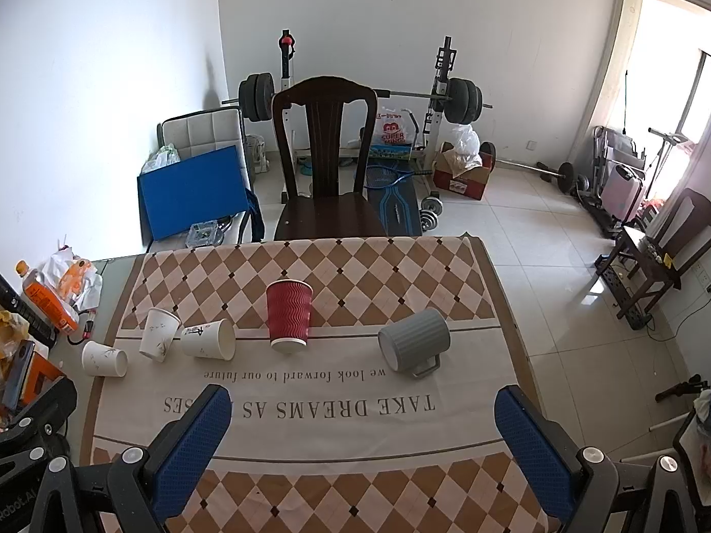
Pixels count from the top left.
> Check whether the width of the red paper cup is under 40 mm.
No.
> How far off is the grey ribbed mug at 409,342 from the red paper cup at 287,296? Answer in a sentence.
It's about 226 mm.
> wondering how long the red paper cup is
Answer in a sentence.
That's around 131 mm.
